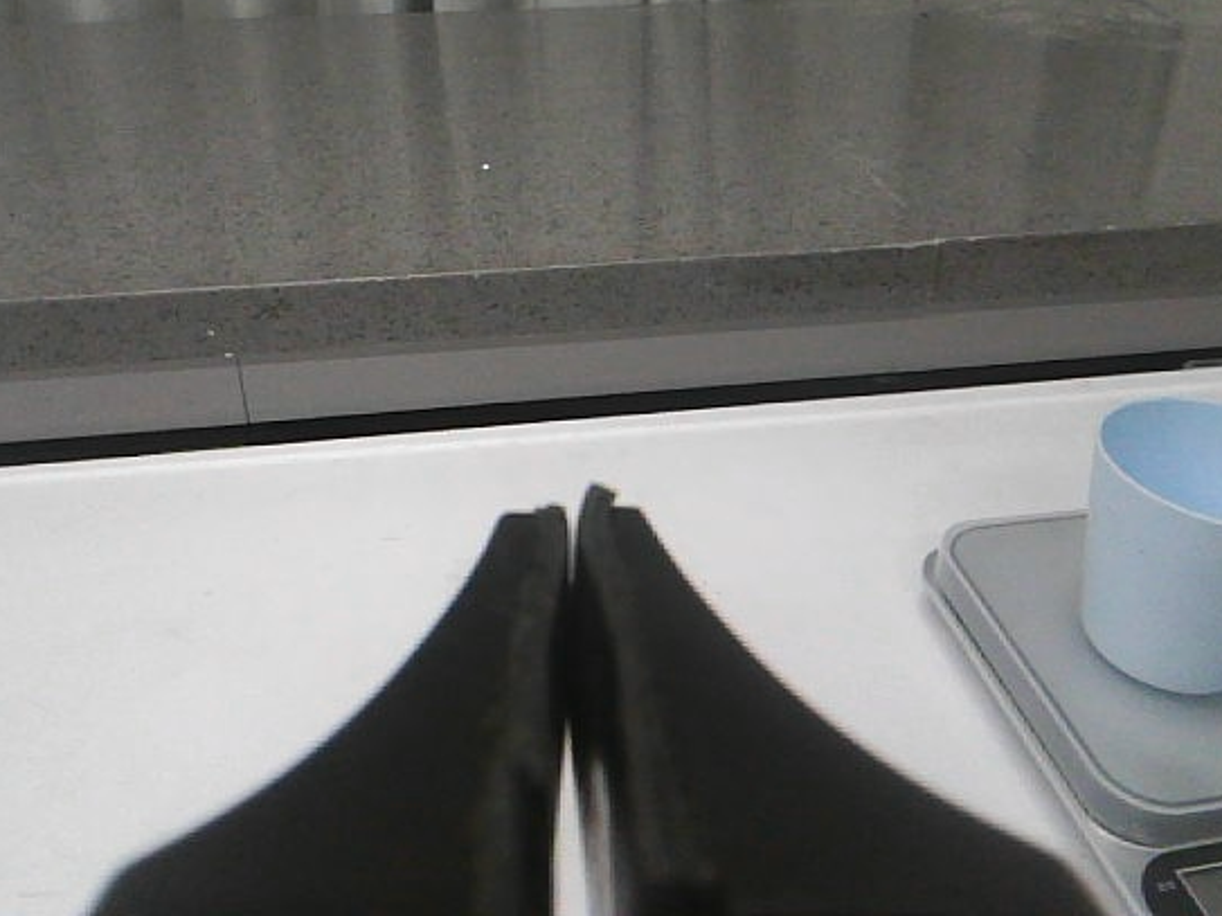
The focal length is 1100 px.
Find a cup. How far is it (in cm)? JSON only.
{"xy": [1184, 568], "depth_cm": 35.4}
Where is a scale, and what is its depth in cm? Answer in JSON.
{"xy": [1169, 779], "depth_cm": 35.6}
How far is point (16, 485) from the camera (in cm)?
56.9
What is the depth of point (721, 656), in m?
0.087
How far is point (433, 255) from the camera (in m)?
0.583
